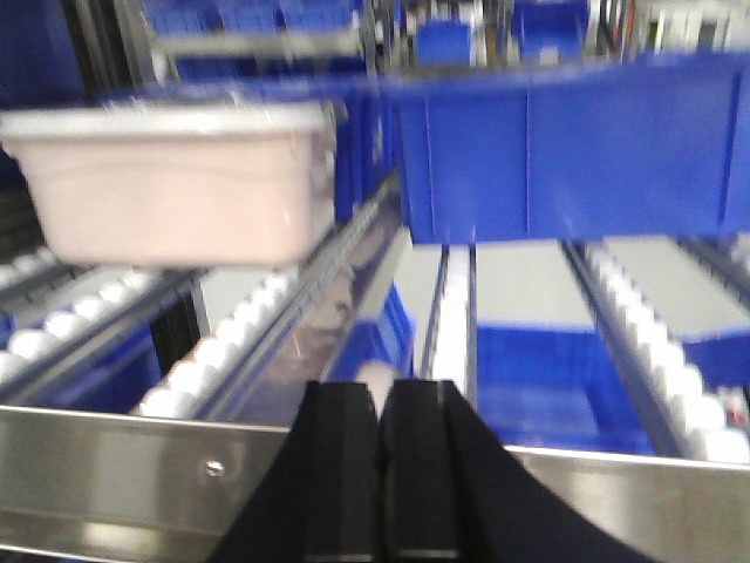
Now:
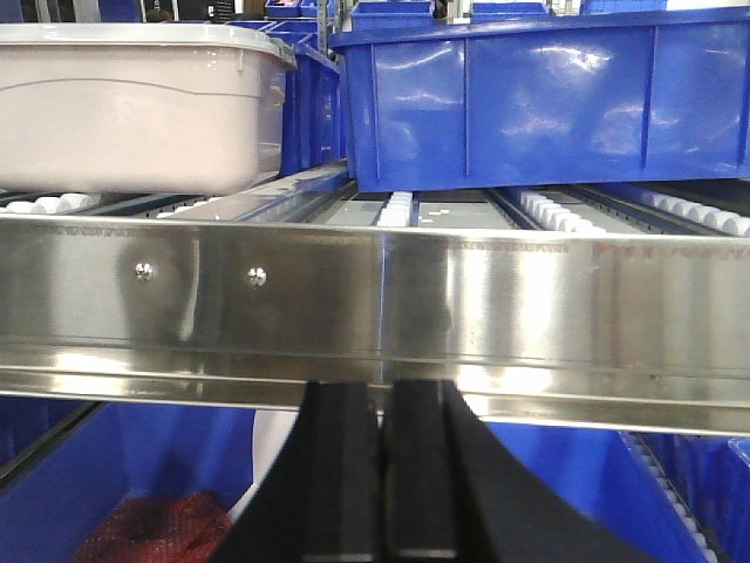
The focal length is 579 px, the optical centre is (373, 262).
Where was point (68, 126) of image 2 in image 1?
[127, 210]
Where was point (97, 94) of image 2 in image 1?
[153, 181]
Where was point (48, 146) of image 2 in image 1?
[110, 228]
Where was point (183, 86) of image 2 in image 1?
[236, 173]
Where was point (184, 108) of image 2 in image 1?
[238, 193]
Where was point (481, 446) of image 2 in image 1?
on the gripper
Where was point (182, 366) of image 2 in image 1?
hidden
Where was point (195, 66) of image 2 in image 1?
[246, 153]
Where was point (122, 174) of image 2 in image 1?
[181, 254]
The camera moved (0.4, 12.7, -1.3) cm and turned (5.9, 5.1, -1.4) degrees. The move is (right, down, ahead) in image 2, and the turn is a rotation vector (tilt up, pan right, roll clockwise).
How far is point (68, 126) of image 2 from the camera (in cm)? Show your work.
Match in image 1: (127, 210)
Lens distortion: small
Corrected for the turn = (127, 210) rotated by (-5.9, -5.1, 1.4) degrees = (66, 262)
Parallax in y = 262 - 126 = 136 px
Pixels from centre = 262 - 262 = 0 px
Depth = (focal length × move down - pixels from centre × move ahead) / parallax = (579 × 12.7 - 0 × (-1.3)) / 136 = (7353.3 - 0) / 136 = 7353.3 / 136 = 54.1 cm
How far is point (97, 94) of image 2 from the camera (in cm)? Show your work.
Match in image 1: (153, 181)
Lens distortion: small
Corrected for the turn = (153, 181) rotated by (-5.9, -5.1, 1.4) degrees = (96, 233)
Parallax in y = 233 - 94 = 139 px
Pixels from centre = 233 - 262 = -29 px
Depth = (focal length × move down - pixels from centre × move ahead) / parallax = (579 × 12.7 - (-29) × (-1.3)) / 139 = (7353.3 - 37.7) / 139 = 7315.6 / 139 = 52.6 cm
